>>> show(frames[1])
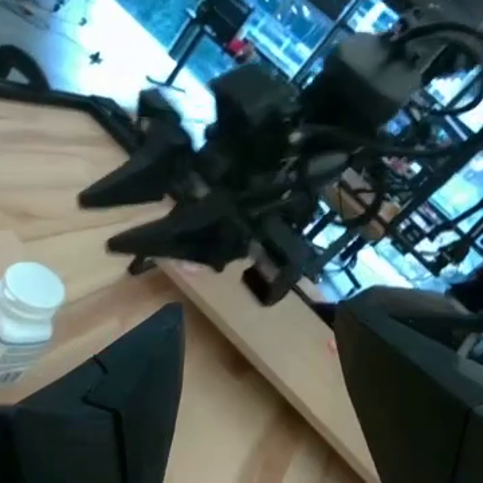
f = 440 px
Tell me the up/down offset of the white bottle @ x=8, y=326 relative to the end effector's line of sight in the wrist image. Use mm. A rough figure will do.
82mm down
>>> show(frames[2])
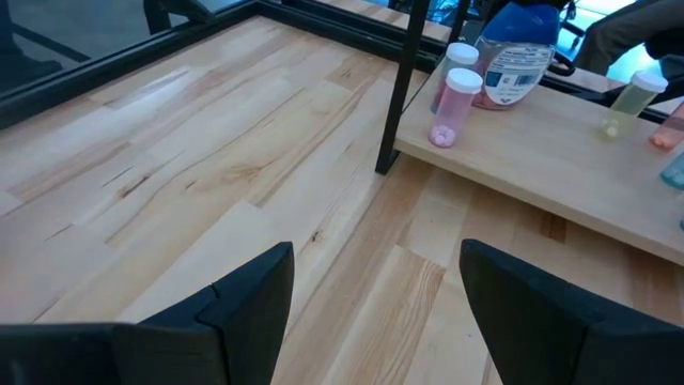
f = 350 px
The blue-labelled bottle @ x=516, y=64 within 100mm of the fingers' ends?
nope
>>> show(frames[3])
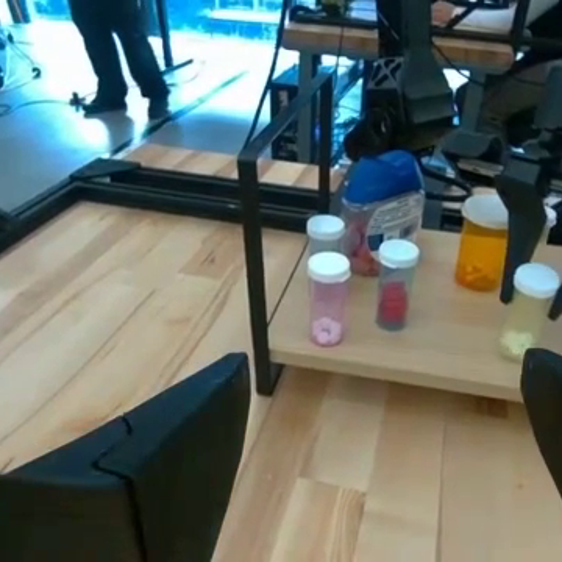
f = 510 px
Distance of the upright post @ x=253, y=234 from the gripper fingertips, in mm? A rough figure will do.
198mm
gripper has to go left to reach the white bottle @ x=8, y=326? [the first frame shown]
yep
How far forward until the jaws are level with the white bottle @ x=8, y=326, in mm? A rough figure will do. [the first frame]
136mm
